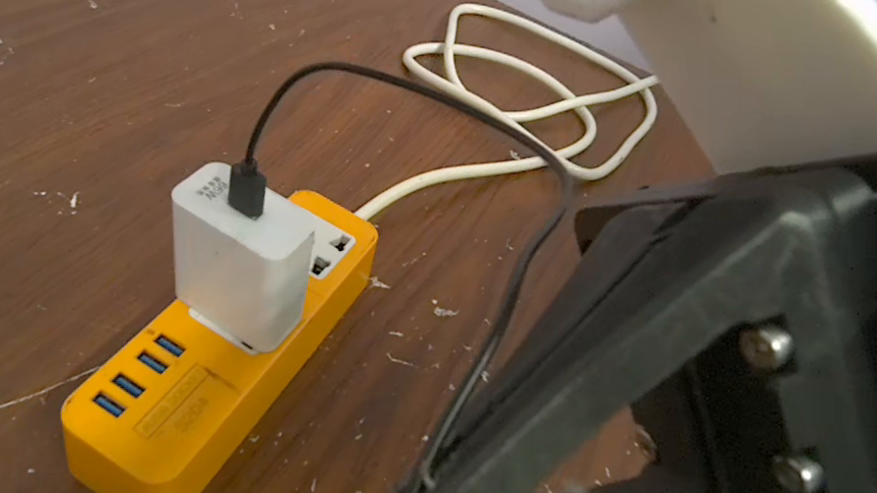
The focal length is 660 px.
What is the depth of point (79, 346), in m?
0.282
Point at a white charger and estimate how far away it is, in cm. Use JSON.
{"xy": [240, 259], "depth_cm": 24.0}
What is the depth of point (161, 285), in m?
0.314
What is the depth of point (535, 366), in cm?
11.1
